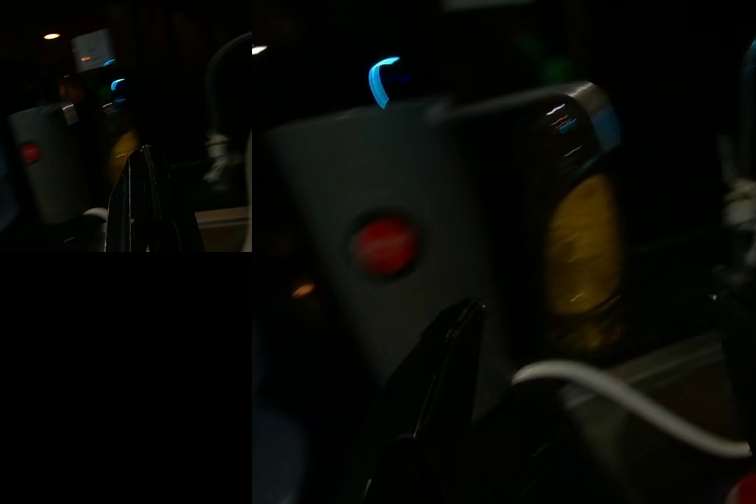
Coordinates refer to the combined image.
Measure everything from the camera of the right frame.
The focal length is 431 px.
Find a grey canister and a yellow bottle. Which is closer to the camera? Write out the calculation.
Grey canister: at (389, 253), depth ≈ 26.3 cm
Yellow bottle: at (579, 259), depth ≈ 40.2 cm
Depths: 26.3 < 40.2
Closer: grey canister
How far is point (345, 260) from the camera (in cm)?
26.3
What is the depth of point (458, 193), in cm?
28.7
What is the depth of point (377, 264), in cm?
26.3
